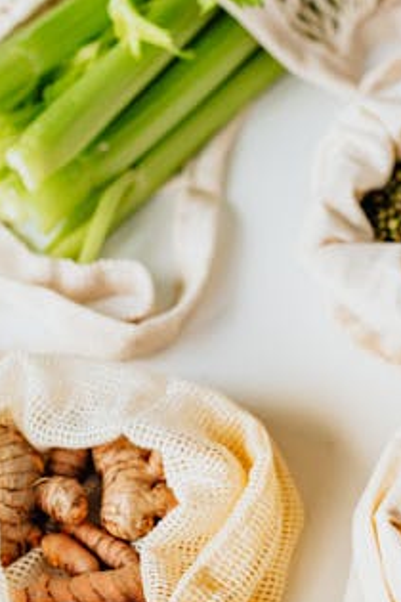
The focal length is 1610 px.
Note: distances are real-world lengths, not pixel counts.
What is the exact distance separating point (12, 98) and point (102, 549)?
0.34m

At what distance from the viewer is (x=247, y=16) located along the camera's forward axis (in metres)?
1.10

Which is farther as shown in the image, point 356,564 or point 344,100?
point 344,100

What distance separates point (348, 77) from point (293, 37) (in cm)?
5

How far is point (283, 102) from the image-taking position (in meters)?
1.17

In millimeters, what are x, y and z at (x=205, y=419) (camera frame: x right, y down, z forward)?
(3, 70, 954)

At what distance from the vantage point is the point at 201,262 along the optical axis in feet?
3.47

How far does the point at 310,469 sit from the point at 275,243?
181 mm

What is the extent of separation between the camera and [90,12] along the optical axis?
3.73ft

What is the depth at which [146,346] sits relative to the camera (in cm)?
103

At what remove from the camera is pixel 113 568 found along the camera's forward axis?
0.91 metres

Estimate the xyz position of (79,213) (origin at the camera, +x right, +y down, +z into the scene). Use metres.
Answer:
(-0.08, -0.06, 1.10)

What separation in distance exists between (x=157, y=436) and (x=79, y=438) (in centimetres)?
5

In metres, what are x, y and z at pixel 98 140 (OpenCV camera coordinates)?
(-0.07, -0.11, 1.11)

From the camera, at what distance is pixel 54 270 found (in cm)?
107

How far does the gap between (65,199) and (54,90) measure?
0.08 meters

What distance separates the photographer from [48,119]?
1.08m

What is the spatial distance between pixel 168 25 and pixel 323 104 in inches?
5.1

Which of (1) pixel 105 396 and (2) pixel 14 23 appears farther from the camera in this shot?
(2) pixel 14 23

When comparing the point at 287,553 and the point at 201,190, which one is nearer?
the point at 287,553

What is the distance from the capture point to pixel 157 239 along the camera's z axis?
1103mm
